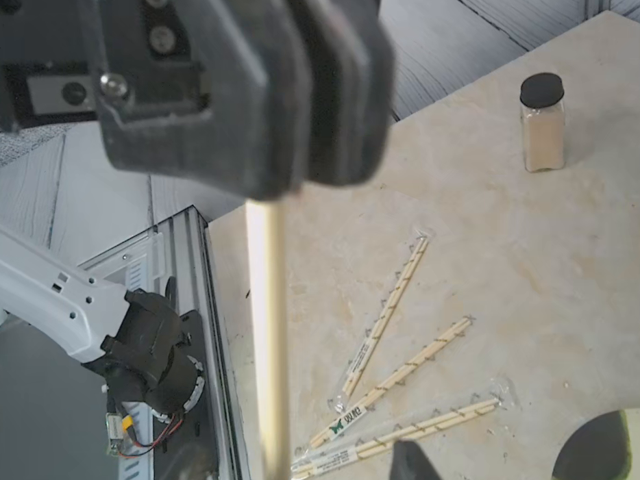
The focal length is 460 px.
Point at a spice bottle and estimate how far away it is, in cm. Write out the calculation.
Pixel: (540, 90)
Opposite edges: (541, 73), (544, 169)
Size in the image = sqrt((544 - 541)^2 + (169 - 73)^2) = 96 px
Physical size: about 10.6 cm
Distance = focal length * physical size / size in the image = 460 * 10.6 / 96 = 50.8 cm
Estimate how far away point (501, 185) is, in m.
0.55
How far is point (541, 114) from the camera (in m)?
0.50
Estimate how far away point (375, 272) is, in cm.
54.1
